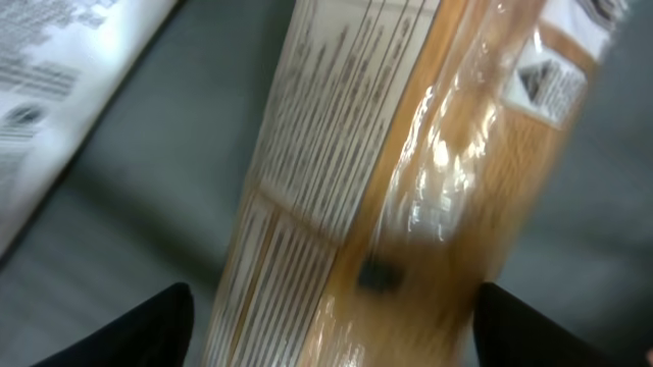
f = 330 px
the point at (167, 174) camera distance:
0.120 m.
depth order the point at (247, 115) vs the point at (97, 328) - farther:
The point at (97, 328).
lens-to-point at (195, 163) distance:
0.119 m.
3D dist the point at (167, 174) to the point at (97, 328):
0.079 m.
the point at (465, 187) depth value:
0.076 m.
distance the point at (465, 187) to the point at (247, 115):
0.074 m.
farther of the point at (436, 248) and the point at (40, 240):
The point at (40, 240).
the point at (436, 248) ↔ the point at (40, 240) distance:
0.148 m.
